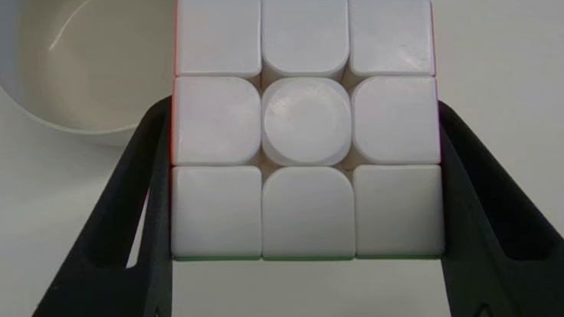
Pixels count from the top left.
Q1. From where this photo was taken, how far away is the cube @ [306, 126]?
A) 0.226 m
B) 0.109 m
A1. B) 0.109 m

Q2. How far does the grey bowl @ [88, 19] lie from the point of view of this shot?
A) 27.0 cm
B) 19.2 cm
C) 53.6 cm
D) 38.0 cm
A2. A) 27.0 cm

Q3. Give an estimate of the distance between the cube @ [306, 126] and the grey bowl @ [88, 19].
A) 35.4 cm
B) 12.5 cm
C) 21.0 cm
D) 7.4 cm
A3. C) 21.0 cm

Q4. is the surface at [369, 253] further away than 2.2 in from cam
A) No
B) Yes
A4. B) Yes

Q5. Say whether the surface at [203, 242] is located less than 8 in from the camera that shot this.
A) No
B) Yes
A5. B) Yes

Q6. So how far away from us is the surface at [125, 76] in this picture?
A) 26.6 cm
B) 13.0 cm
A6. A) 26.6 cm

